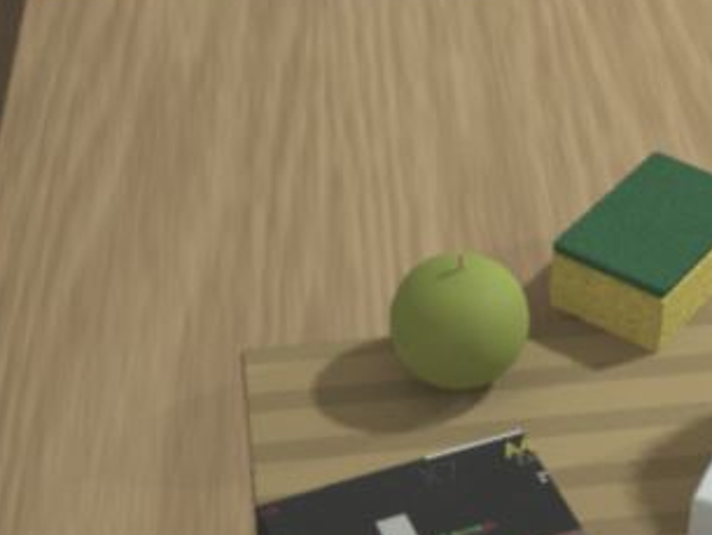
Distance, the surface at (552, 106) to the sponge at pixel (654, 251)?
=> 19.5 centimeters
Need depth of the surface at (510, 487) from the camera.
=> 76.1 centimeters
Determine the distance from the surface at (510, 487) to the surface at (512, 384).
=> 9.8 centimeters
